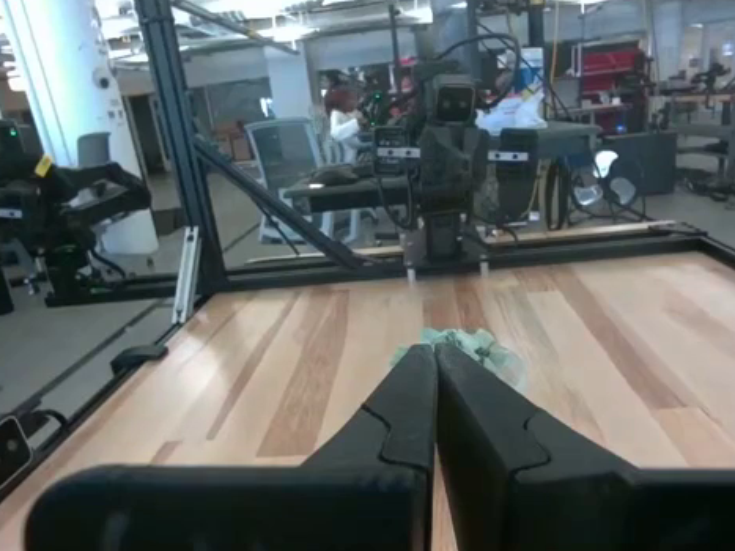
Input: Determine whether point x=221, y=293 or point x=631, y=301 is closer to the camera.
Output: point x=631, y=301
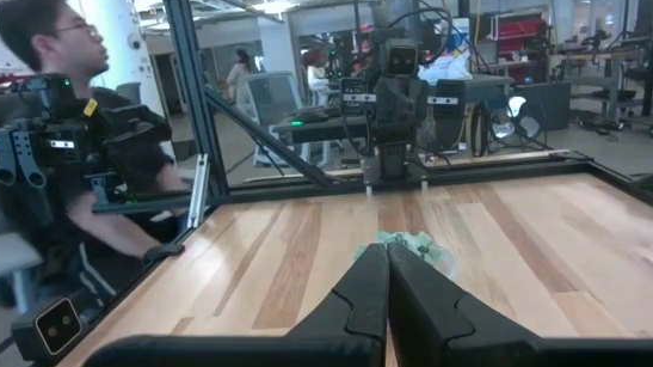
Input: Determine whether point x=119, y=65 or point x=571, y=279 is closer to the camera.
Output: point x=571, y=279
